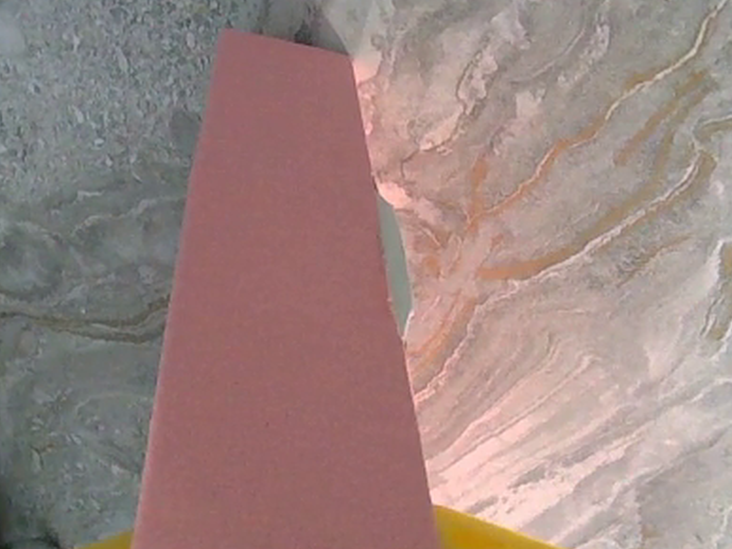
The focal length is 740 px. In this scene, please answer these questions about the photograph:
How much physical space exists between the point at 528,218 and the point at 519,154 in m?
0.015

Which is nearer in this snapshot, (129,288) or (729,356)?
(729,356)

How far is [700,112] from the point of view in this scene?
14.0 cm

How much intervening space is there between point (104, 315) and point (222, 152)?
13.0 centimetres

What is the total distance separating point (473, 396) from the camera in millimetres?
195

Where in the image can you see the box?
(286, 385)

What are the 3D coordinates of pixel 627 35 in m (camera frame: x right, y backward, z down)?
(0.046, -0.136, -0.043)

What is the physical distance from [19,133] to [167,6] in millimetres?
65

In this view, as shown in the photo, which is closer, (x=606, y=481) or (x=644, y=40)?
(x=644, y=40)

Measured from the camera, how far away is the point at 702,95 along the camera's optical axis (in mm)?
138

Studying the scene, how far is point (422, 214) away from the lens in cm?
17.0

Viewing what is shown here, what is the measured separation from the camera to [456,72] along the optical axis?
14.9cm

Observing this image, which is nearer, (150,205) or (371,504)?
(371,504)

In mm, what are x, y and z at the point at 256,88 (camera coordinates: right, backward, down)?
(-20, -129, -33)

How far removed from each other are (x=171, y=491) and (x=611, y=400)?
136mm

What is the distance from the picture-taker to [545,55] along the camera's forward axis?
0.468 ft

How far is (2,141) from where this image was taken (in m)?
0.198

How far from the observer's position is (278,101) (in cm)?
12.8
